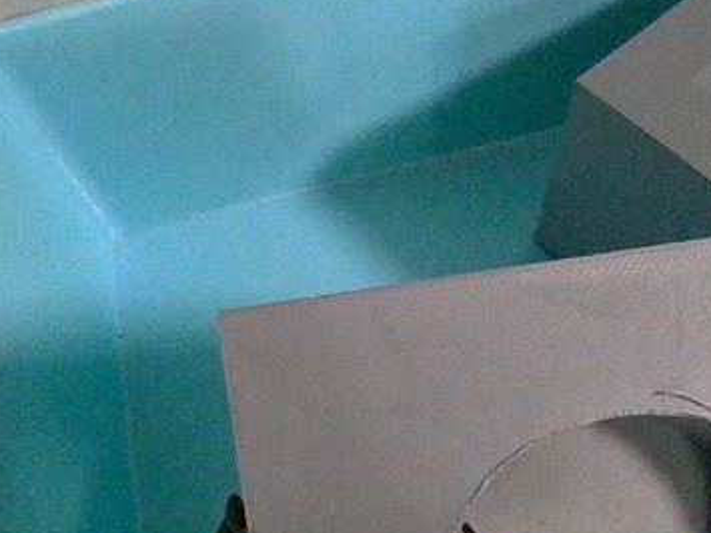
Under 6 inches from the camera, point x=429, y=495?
Yes

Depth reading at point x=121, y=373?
10.5 inches

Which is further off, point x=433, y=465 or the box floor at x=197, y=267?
The box floor at x=197, y=267

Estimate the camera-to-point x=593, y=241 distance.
10.1 inches

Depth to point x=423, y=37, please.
10.0 inches

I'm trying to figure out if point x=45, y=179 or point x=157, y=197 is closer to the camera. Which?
Point x=45, y=179

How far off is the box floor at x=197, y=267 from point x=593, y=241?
5.3 inches

